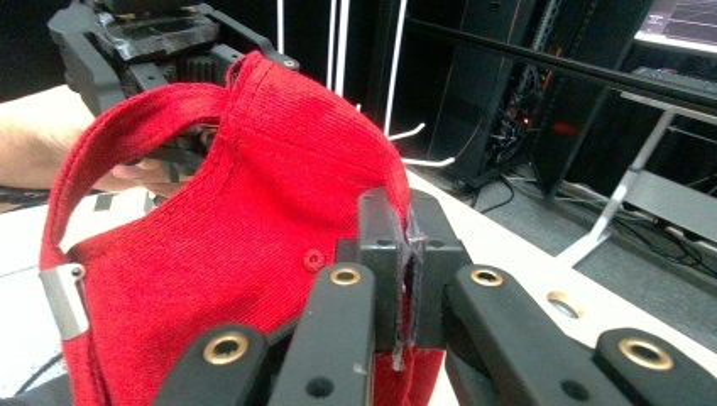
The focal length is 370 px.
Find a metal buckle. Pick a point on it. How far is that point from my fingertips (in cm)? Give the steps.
Where the fingertips would meet: pixel (386, 224), depth ≈ 11.2 cm
Metal buckle: pixel (63, 300), depth ≈ 9.3 cm
Forward = object depth - fingertip depth = 9.3 - 11.2 = -1.9 cm
Right of the fingertips ≈ -8.4 cm
Down from the fingertips ≈ 1.8 cm
Total distance = √(forward² + right² + down²) = √((-1.9)² + (-8.4)² + 1.8²) = 8.8 cm
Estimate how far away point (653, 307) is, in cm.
138.6
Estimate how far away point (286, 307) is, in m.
0.121
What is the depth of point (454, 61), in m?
1.557
